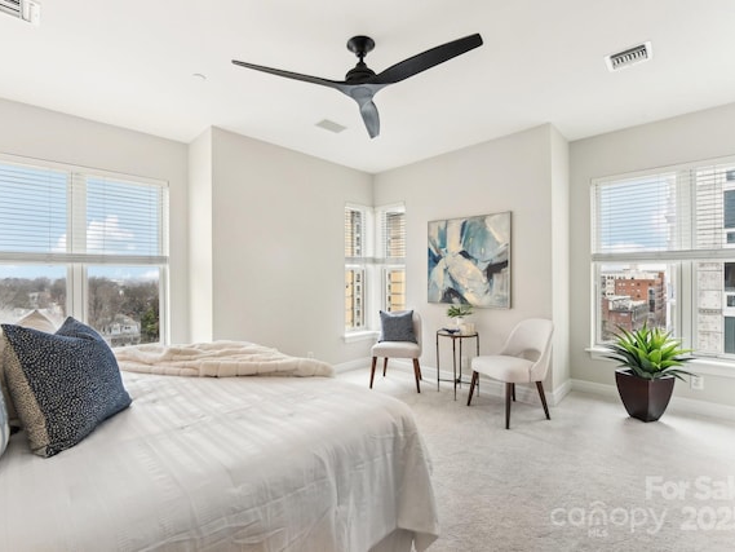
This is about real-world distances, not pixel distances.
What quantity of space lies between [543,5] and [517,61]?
1.71 feet

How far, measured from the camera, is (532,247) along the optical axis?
371 cm

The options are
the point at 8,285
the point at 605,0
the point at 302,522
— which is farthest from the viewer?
the point at 8,285

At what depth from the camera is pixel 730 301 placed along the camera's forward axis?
3.29 m

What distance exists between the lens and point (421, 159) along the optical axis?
4.66 m

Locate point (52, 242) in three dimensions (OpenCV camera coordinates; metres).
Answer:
(-2.82, -0.30, 3.21)

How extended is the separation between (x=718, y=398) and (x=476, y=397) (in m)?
2.09

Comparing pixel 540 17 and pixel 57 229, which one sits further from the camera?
pixel 57 229

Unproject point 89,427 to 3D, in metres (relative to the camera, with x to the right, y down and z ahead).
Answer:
(-0.97, 0.53, 1.26)

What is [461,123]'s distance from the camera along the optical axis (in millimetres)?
3577

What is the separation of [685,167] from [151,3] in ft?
14.7

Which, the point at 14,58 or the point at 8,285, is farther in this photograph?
the point at 8,285

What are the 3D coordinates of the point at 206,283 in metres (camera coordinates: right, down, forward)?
(-1.65, 0.08, 3.68)

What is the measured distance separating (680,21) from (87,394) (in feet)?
11.7

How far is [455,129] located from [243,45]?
2.20 m

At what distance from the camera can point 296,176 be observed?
4355 millimetres

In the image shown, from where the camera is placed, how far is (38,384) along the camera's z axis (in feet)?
3.94

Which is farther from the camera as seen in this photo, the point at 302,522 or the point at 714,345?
the point at 714,345

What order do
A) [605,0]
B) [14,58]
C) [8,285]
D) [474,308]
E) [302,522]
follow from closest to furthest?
[302,522] < [605,0] < [14,58] < [8,285] < [474,308]

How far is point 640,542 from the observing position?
5.73 ft

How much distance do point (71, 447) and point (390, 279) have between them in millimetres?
4382

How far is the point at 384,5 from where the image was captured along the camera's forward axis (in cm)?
203

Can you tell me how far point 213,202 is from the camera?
362cm
